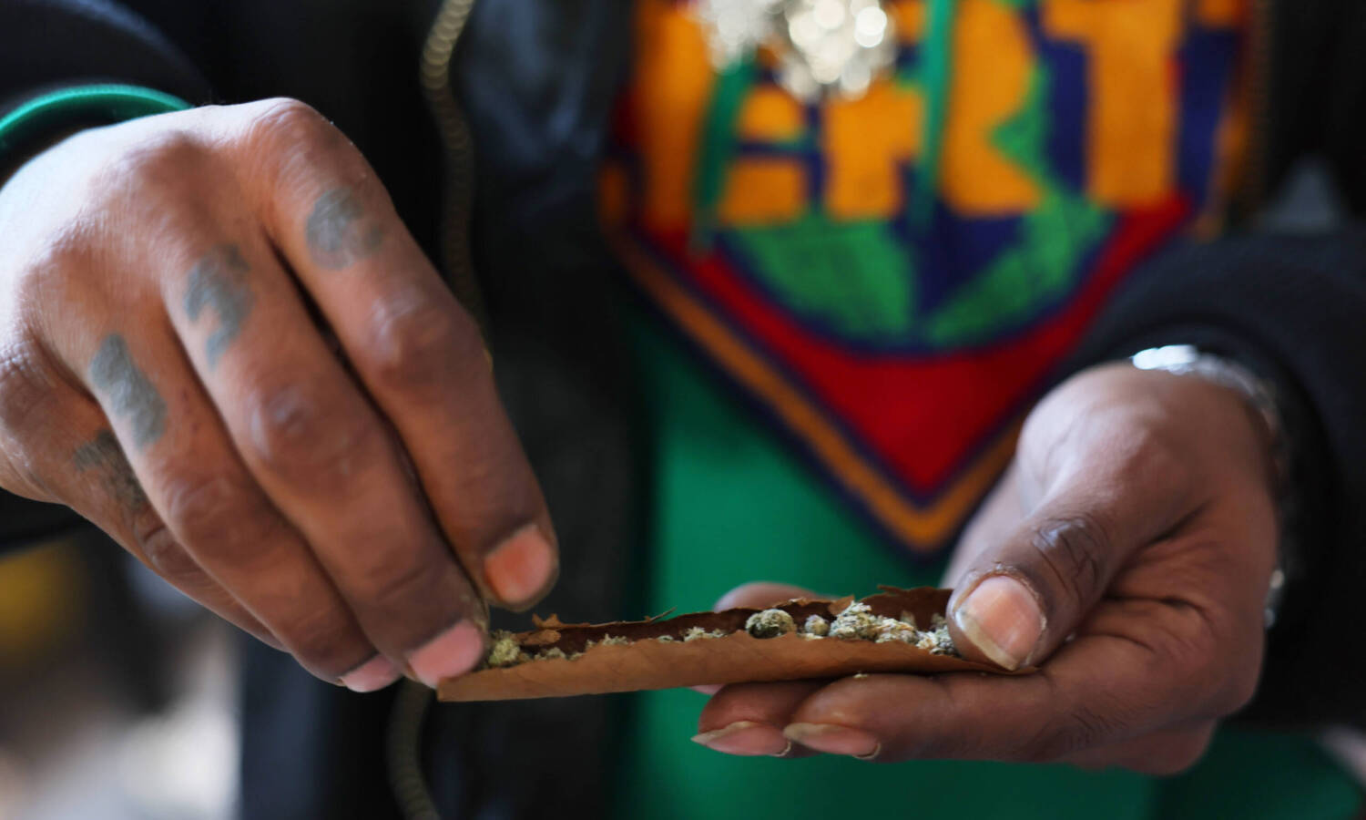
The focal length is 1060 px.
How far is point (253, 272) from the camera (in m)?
0.15
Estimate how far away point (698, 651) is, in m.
0.19
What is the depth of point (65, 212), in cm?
15.9
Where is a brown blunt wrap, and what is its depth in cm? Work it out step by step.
Pixel: (708, 652)
Edge pixels: (442, 681), (1007, 672)
Size in the image = sqrt((1007 - 442)^2 + (681 - 672)^2) = 565 px
Actual size: about 10.5 cm
Depth = focal length * actual size / size in the image = 1060 * 10.5 / 565 = 19.7 cm
